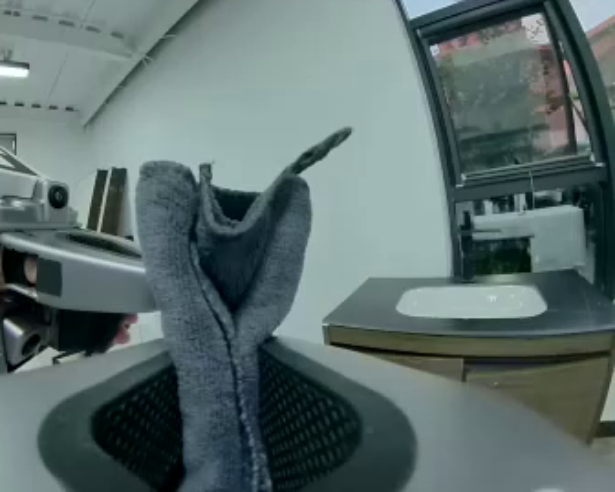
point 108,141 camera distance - 105.2 in
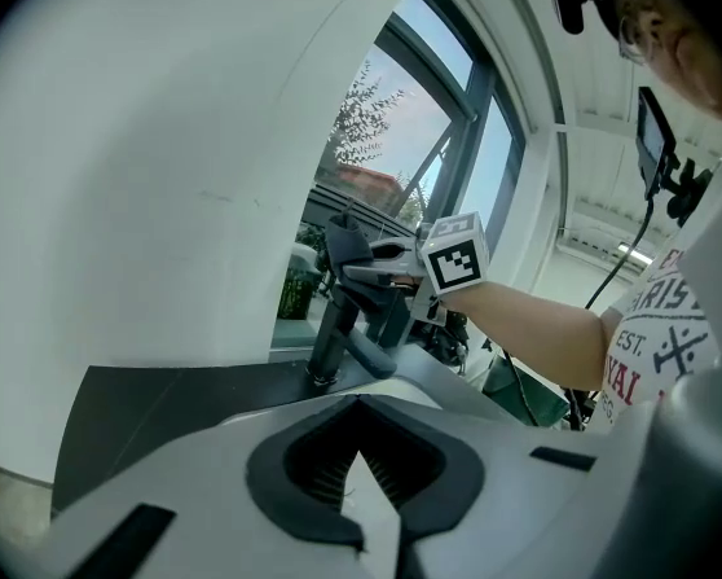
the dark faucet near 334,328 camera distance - 12.5 in
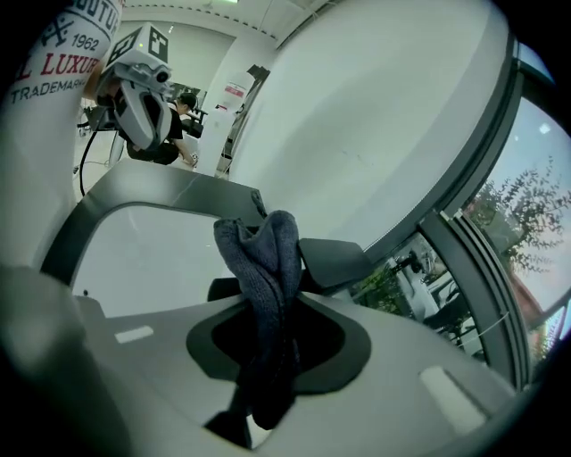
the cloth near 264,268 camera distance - 3.6 in
